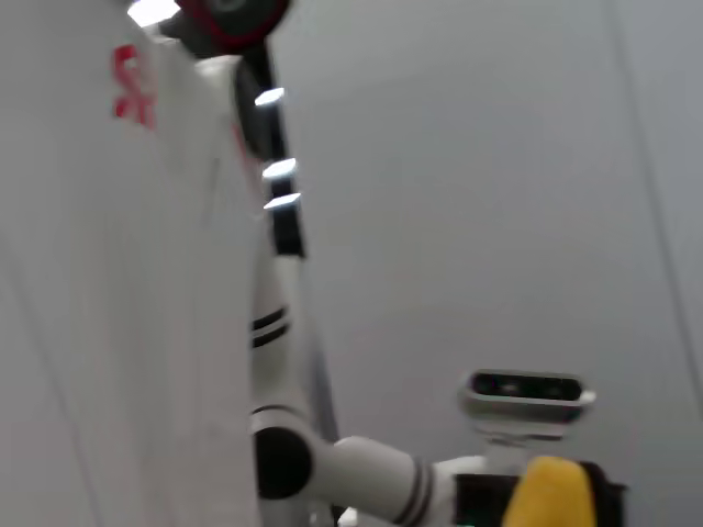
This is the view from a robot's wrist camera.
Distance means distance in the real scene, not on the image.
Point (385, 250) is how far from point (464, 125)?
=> Approximately 17.0 cm
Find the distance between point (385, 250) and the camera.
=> Approximately 77.6 cm
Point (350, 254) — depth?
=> Approximately 78.7 cm
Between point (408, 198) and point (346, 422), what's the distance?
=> Approximately 26.9 cm
